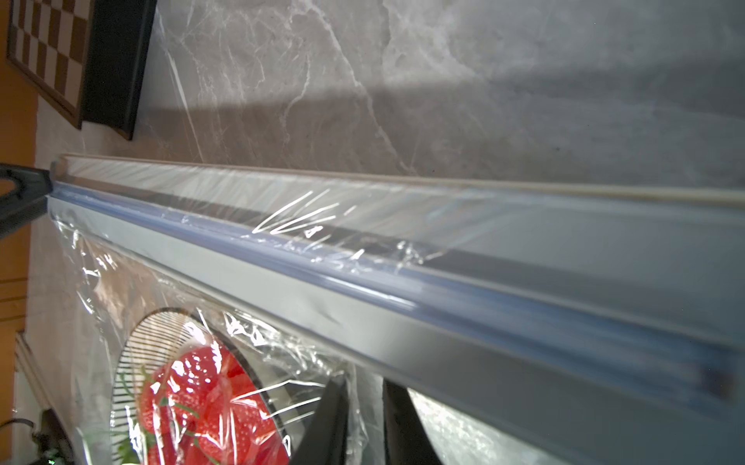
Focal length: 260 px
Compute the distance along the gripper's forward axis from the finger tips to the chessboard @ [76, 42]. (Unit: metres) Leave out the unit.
0.22

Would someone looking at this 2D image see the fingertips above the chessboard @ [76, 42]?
no

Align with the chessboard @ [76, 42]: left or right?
left

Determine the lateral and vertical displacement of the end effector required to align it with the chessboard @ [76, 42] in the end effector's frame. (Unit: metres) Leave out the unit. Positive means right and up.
[-0.27, 0.12]

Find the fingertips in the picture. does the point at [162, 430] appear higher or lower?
lower

